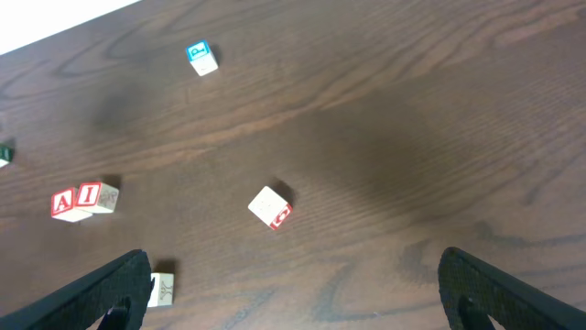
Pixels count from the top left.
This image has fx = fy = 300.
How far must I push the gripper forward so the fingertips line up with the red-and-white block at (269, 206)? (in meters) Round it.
0.18 m

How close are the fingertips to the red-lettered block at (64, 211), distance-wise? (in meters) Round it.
0.36 m

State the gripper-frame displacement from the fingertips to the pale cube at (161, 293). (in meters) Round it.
left: 0.13 m; down: 0.17 m; forward: 0.14 m

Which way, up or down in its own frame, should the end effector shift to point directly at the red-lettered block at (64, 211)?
down

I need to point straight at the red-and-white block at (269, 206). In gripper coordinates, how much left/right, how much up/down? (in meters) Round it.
left: 0.02 m; down: 0.09 m

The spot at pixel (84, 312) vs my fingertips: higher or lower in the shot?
lower

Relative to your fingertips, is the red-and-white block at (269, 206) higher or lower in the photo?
higher

